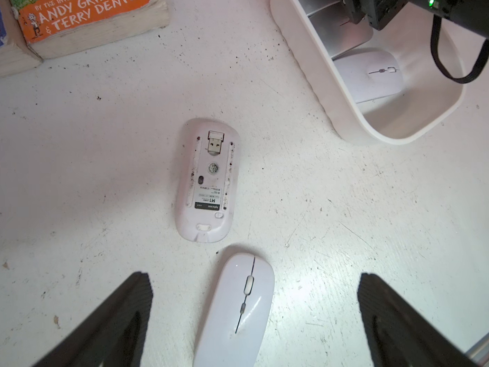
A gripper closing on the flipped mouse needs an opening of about 0.053 metres.
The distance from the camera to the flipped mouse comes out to 0.225 metres.
